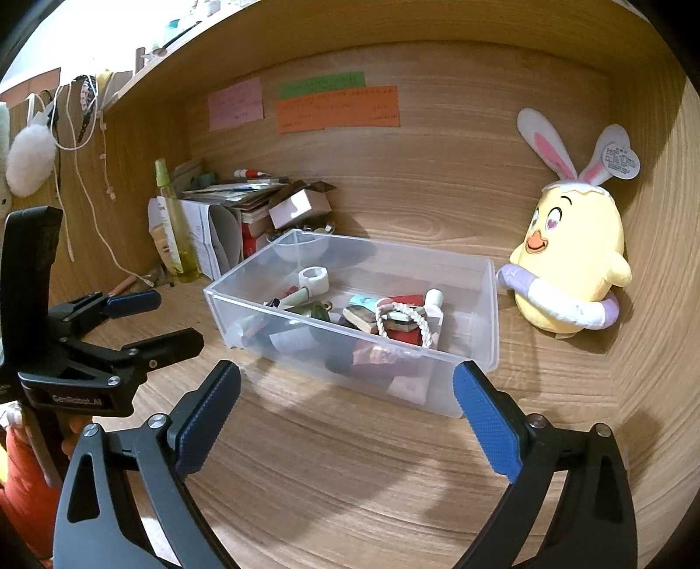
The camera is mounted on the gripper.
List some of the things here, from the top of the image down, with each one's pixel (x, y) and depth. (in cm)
- green paper note: [309, 86], 33.5 cm
- pink paper note: [239, 103], 39.0 cm
- orange paper note: [378, 106], 32.2 cm
- small white box: [305, 204], 37.4 cm
- yellow spray bottle: [182, 254], 39.4 cm
- white tape roll: [315, 279], 33.8 cm
- white bottle: [434, 298], 29.7 cm
- white braided rope loop: [405, 309], 24.2 cm
- clear plastic bin: [375, 366], 19.3 cm

